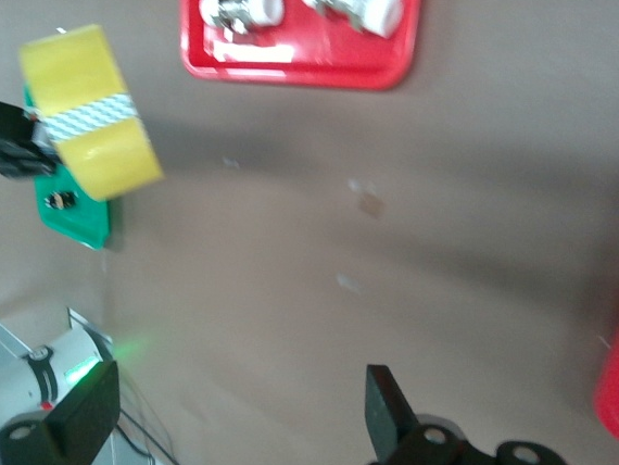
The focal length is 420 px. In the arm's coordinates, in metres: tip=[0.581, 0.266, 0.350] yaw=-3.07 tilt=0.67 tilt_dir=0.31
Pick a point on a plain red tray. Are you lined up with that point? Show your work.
Plain red tray: at (316, 50)
Where the gripper would land if lowered vertically: (468, 204)
Error right in the picture ≈ -0.184 m
Error up in the picture ≈ 0.166 m
Picture right, in the arm's axes = (cos(yaw), sin(yaw)) = (cos(-3.07), sin(-3.07)) = (-0.997, -0.072)
Picture up, in the arm's axes = (-sin(yaw), cos(yaw)) = (0.072, -0.997)
Move = error right × picture right + error up × picture up = -0.184 × (-0.997, -0.072) + 0.166 × (0.072, -0.997) = (0.195, -0.152) m
Target = tip + move = (0.581, 0.266) + (0.195, -0.152) = (0.776, 0.114) m
Length of the move = √(0.195² + (-0.152)²) = 0.247 m
Lined up (within 0.02 m)? 0.247 ≥ 0.02, so no
